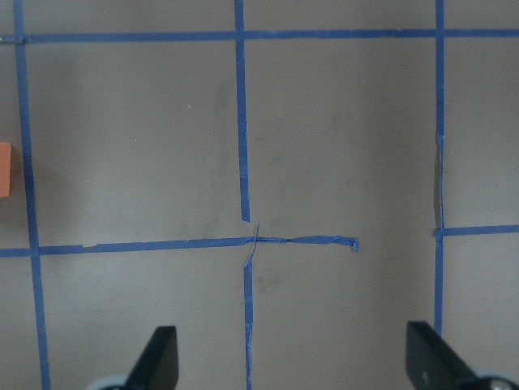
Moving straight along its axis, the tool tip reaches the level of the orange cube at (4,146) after 0.26 m.
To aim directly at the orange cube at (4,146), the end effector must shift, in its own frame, up.
